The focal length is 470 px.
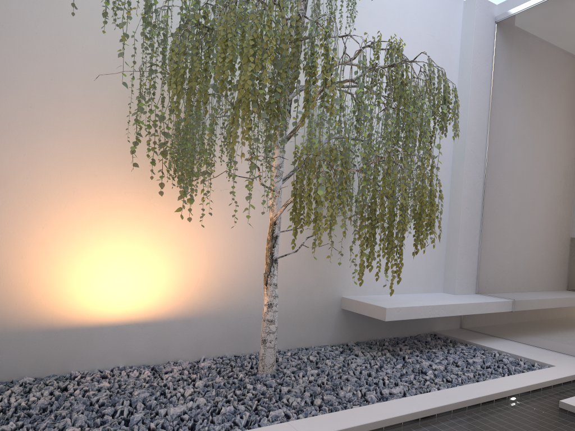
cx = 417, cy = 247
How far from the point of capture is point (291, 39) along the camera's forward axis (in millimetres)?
2044

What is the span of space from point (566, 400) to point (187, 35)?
9.32ft

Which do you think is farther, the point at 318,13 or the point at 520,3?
the point at 520,3

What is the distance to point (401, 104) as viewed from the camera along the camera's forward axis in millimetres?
2784

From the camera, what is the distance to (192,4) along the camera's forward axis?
7.24 ft

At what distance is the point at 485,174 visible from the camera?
15.8 ft

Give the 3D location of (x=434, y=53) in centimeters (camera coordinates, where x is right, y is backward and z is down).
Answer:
(10, -459, -188)

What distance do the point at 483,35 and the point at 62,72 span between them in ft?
11.5

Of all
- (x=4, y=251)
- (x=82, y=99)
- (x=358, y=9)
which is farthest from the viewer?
(x=358, y=9)

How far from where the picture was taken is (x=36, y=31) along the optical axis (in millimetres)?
2747

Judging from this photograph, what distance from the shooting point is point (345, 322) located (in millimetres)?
4133

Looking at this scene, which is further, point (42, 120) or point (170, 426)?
point (42, 120)

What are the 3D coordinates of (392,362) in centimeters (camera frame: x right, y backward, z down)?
(-20, -356, 87)

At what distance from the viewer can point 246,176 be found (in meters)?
3.54

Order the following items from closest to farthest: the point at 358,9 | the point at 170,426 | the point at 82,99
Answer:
the point at 170,426, the point at 82,99, the point at 358,9

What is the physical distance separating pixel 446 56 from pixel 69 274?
142 inches

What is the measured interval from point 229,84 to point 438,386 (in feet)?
6.92

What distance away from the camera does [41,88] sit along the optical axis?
9.11 feet

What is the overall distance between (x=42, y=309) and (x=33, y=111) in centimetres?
117

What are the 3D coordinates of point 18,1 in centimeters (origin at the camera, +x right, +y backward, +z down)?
(-232, -269, -140)

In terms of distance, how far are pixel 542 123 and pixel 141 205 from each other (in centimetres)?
328

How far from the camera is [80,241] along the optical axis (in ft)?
9.61

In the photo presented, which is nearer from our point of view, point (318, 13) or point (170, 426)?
point (170, 426)
